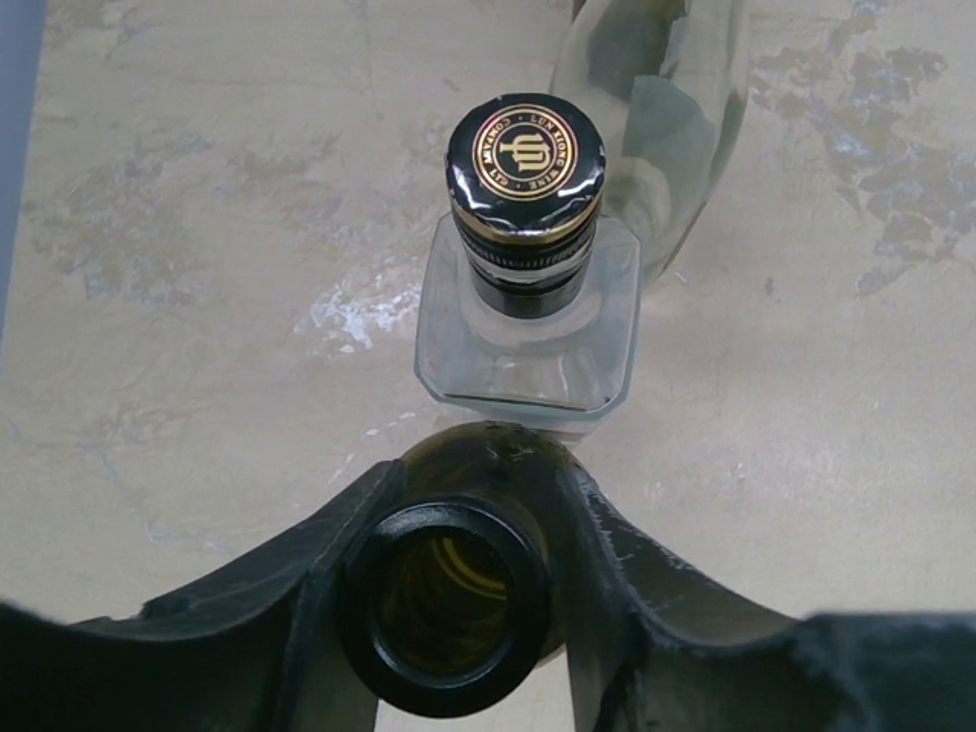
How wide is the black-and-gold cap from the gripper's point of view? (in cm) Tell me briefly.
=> The black-and-gold cap measures 2.7 centimeters across.
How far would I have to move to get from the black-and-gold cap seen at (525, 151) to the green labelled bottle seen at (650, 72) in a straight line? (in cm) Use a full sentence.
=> Going straight from the black-and-gold cap seen at (525, 151) to the green labelled bottle seen at (650, 72) covers 13.3 centimeters.
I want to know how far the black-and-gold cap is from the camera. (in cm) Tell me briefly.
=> The scene depth at the black-and-gold cap is 11.3 centimeters.
